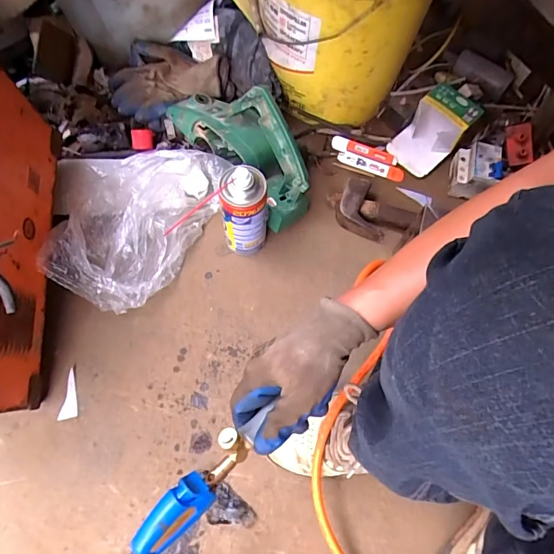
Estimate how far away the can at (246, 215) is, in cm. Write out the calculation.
Endpoints: (242, 165), (244, 255)
True size ~ 13.1 cm
Size in pixels = sqrt((244 - 242)**2 + (255 - 165)**2) = 90 px
Focal length ~ 420 px
Depth = focal length * true size / size in pixels = 420 * 13.1 / 90 = 61.1 cm
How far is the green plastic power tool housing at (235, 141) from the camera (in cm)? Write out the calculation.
Endpoints: (193, 96), (303, 215)
True size ~ 25.7 cm
Size in pixels = sqrt((303 - 193)**2 + (215 - 96)**2) = 162 px
Depth = focal length * true size / size in pixels = 420 * 25.7 / 162 = 66.6 cm
